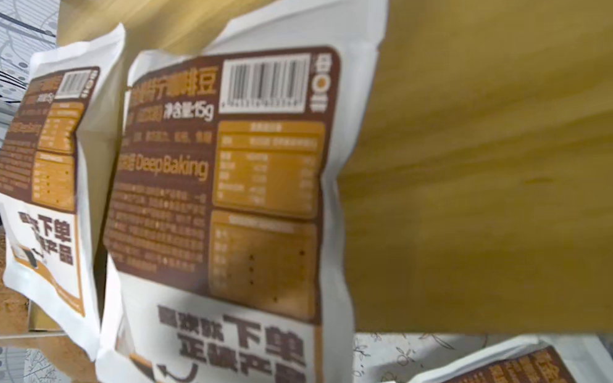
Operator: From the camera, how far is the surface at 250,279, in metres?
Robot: Approx. 0.092 m.
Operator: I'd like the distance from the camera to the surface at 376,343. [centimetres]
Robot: Approx. 26.9 cm.
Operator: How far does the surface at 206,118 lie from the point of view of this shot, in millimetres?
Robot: Approx. 98 mm.
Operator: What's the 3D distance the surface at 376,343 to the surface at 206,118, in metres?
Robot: Approx. 0.210 m.
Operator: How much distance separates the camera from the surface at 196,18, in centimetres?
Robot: Approx. 16.1 cm.
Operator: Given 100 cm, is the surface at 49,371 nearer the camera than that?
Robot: Yes.
